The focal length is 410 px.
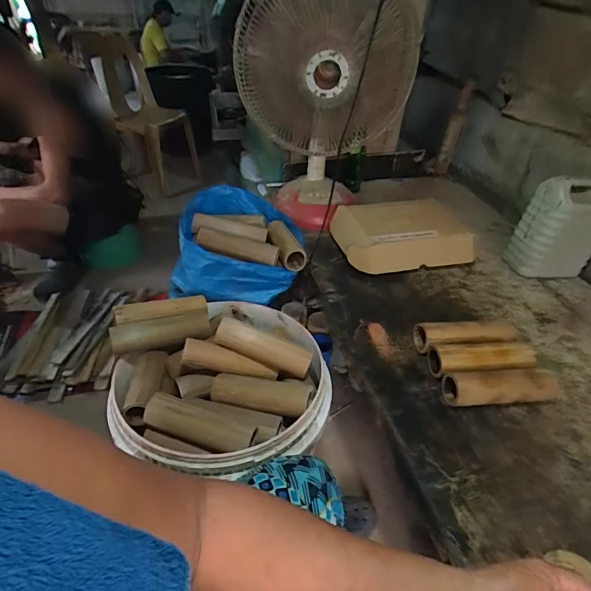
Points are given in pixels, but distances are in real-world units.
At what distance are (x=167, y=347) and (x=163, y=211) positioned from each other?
207.7 cm

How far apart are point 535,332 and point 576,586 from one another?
1.939 ft

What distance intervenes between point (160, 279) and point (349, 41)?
119.6 cm

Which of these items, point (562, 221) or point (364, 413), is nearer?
point (562, 221)

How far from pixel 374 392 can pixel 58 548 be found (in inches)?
22.51

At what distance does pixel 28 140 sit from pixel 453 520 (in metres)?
1.771

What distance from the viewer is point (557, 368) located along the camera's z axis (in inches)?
30.03

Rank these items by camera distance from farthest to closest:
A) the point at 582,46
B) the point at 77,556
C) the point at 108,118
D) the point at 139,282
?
1. the point at 108,118
2. the point at 139,282
3. the point at 582,46
4. the point at 77,556

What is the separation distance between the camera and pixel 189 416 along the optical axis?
0.655 meters

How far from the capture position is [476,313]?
88.4cm

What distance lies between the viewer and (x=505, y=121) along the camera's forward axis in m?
1.209

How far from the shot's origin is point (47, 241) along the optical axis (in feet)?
4.909

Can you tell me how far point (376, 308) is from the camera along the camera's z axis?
878 mm

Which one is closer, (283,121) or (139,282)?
(283,121)

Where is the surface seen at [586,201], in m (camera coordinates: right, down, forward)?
(0.636, -0.207, 0.899)

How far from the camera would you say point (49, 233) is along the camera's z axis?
1474mm

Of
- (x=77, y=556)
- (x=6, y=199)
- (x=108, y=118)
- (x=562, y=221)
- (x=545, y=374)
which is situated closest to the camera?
(x=77, y=556)

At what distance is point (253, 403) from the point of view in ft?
2.371

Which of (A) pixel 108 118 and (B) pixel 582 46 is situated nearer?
(B) pixel 582 46

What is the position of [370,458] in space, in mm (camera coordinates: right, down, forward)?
(212, 460, 1160)

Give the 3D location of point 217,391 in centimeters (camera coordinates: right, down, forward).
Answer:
(-14.0, 17.2, 74.1)

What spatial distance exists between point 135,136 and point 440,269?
1.956 metres

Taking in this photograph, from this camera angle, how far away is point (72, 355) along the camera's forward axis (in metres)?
1.419
